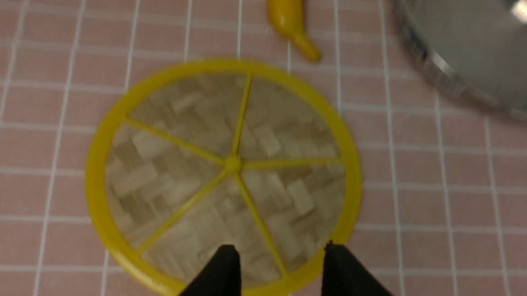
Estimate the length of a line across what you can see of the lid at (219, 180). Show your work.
Real size ≈ 20.9 cm
Edge pixels: (86, 164), (360, 197)
Size in pixels = sqrt((360 - 86)^2 + (197 - 164)^2) = 276 px
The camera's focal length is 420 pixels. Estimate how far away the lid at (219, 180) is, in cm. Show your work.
Distance from the camera = focal length * real size / size in pixels = 420 * 20.9 / 276 = 31.8 cm
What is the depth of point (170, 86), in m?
0.334
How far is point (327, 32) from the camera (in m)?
0.389
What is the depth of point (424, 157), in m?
0.369
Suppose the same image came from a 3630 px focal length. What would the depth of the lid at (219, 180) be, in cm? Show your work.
Distance from the camera = focal length * real size / size in pixels = 3630 * 20.9 / 276 = 274.9 cm
